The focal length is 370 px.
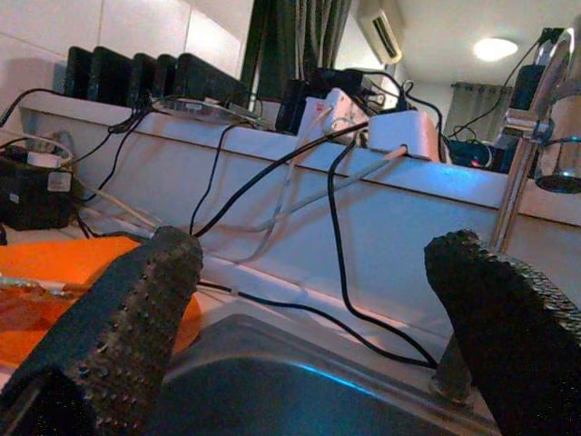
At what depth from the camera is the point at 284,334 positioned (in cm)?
43.6

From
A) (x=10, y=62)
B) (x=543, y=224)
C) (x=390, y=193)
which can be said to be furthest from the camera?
(x=10, y=62)

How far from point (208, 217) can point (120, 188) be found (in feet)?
0.677

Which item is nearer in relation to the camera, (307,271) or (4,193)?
(307,271)

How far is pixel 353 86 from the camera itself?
0.483m

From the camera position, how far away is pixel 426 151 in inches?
14.93

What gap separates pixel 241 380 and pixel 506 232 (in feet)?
0.992

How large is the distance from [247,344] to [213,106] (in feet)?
0.999

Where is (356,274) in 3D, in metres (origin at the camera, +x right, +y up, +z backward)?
(0.086, -0.071, -0.452)

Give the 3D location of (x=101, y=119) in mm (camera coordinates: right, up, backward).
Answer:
(-328, 175, -634)

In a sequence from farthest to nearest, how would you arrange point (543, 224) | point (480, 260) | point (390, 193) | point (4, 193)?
point (4, 193) → point (390, 193) → point (543, 224) → point (480, 260)

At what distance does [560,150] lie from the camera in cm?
17.0

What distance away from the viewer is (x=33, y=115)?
0.748 metres

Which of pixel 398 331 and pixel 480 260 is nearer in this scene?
pixel 480 260

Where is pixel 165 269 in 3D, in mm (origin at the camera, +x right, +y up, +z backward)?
(-26, -11, -76)

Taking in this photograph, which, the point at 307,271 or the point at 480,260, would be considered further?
the point at 307,271

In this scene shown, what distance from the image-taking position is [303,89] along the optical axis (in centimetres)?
52.4

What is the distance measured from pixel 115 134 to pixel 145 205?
0.146 meters

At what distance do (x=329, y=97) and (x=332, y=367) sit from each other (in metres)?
0.324

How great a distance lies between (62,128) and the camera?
712 millimetres

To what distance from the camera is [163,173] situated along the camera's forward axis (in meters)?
0.579

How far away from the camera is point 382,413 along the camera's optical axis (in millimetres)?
353

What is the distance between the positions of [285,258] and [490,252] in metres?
0.422
